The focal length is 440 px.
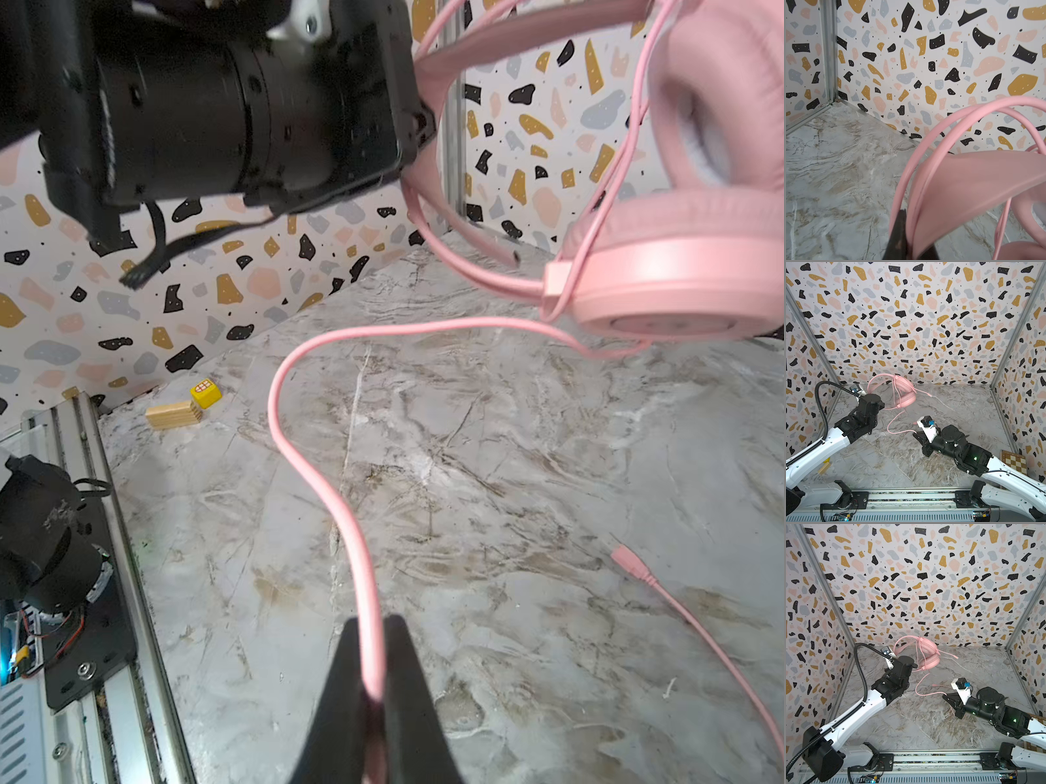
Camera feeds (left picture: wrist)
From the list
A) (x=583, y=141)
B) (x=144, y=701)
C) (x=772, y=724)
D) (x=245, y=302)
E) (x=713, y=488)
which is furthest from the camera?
(x=245, y=302)

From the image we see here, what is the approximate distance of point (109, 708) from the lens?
0.353 m

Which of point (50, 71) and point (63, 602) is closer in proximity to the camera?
point (50, 71)

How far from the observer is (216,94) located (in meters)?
0.149

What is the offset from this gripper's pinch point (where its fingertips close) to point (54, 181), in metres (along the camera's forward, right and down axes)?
(0.050, -0.110, -0.117)

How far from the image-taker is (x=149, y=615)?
0.404 metres

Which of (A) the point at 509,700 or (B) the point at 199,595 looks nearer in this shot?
(A) the point at 509,700

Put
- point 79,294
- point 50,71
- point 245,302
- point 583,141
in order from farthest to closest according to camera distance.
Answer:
point 245,302 > point 583,141 > point 79,294 > point 50,71

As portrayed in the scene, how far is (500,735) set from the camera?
0.317 m

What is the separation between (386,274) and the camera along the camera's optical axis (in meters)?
0.758

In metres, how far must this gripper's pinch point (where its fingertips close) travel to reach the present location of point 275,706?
0.318

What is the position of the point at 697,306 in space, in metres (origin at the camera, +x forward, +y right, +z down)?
(0.186, 0.125, -0.033)

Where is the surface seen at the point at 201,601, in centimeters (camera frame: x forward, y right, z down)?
(40.6, -17.9, 18.2)

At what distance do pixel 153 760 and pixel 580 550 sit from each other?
0.379 meters

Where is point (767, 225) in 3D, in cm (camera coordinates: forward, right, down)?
(17.6, 14.4, -6.0)

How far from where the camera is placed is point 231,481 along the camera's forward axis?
494 mm

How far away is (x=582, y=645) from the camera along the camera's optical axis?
0.349 meters

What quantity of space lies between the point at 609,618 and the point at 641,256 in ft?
0.943

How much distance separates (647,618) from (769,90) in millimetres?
336

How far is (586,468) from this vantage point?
0.456 metres

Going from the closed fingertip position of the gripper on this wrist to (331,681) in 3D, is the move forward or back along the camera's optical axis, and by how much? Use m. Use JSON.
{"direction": "back", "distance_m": 0.020}

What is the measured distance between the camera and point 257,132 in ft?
0.536

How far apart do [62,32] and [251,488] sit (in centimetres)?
42.1

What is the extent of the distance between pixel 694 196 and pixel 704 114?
0.175 ft

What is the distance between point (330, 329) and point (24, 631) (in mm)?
475

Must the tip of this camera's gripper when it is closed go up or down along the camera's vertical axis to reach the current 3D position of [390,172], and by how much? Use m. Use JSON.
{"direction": "up", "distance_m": 0.145}

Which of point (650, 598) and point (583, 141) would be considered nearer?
point (650, 598)
